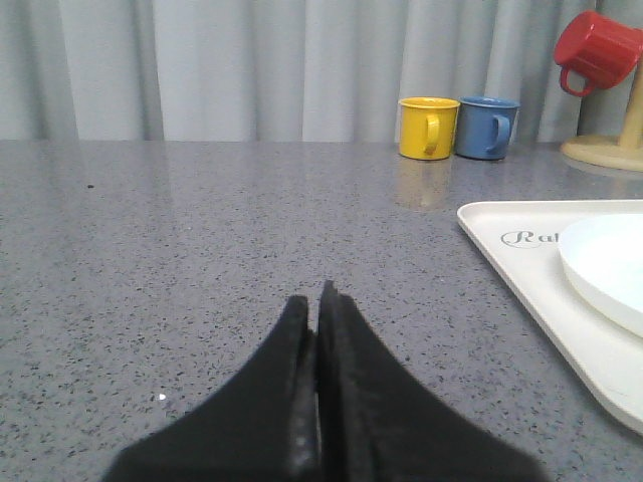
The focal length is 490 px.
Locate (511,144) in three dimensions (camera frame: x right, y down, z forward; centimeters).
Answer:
(27.0, -10.6, 70.6)

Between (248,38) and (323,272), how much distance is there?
0.436 meters

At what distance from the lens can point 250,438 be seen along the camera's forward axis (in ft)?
0.205

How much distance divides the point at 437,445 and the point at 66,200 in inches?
18.90

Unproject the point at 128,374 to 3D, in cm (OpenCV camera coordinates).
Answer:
(-9.4, 7.5, 24.0)

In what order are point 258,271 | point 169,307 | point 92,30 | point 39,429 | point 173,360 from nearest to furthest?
1. point 39,429
2. point 173,360
3. point 169,307
4. point 258,271
5. point 92,30

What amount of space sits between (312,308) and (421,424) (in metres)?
0.231

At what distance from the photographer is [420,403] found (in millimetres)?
73

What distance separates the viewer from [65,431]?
20.6cm

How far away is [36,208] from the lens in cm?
44.6

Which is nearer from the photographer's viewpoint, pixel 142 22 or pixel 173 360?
pixel 173 360

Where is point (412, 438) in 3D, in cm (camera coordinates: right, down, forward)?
(1.1, 2.8, 6.3)

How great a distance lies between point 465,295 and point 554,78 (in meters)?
0.512

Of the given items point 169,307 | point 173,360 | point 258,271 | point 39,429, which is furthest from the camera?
point 258,271

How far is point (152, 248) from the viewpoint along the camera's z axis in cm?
37.0

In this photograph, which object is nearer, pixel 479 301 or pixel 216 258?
pixel 479 301

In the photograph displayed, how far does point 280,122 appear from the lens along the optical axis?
0.707 meters

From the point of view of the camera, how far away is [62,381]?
235mm

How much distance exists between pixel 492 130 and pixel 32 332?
515mm

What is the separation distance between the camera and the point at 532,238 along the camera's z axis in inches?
15.31

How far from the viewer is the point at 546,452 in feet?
0.651

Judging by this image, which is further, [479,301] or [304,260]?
[304,260]

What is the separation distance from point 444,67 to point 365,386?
2.207 feet
